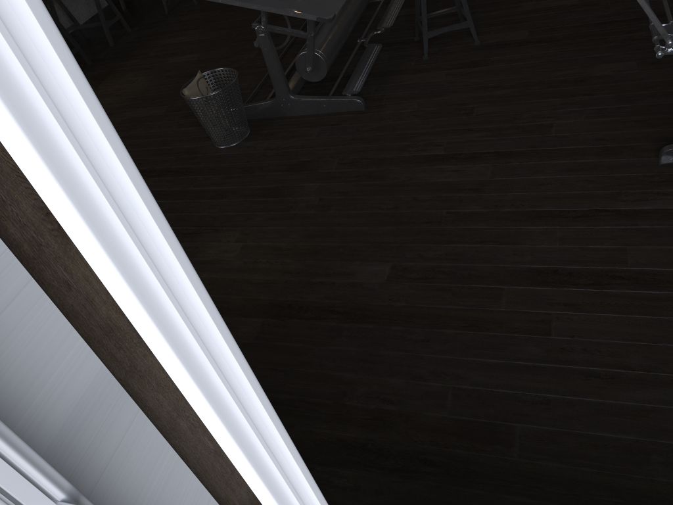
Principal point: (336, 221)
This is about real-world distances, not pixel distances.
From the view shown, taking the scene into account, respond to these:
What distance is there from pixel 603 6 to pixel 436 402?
2973mm

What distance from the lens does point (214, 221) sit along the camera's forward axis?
294 centimetres

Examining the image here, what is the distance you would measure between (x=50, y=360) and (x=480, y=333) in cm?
161

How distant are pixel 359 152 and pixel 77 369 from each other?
2516 millimetres

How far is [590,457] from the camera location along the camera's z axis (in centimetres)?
160

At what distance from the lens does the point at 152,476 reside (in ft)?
2.59

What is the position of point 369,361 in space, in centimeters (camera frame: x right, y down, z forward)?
(12, 49, 204)

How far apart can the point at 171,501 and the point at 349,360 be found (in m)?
1.27

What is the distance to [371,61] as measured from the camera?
3745 mm

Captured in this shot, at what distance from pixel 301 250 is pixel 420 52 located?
189 centimetres

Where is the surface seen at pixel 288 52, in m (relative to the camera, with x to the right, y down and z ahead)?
(-0.37, -1.28, 4.41)

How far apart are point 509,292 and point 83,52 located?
15.5 ft

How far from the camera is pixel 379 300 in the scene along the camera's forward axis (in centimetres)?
224

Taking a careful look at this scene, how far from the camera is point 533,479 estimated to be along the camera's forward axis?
160 cm

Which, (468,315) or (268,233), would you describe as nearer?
(468,315)

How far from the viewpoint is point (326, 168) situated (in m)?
3.05

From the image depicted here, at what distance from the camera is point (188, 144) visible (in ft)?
12.0

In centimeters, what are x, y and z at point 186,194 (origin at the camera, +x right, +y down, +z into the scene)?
(-83, -15, 321)

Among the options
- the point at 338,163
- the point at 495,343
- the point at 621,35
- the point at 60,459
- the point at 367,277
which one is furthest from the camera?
the point at 621,35

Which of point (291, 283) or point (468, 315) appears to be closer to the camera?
point (468, 315)

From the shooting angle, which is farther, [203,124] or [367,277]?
[203,124]

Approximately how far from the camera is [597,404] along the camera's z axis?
5.63 feet

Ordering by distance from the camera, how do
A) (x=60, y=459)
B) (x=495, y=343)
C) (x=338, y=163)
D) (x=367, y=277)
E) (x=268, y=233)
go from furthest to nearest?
1. (x=338, y=163)
2. (x=268, y=233)
3. (x=367, y=277)
4. (x=495, y=343)
5. (x=60, y=459)
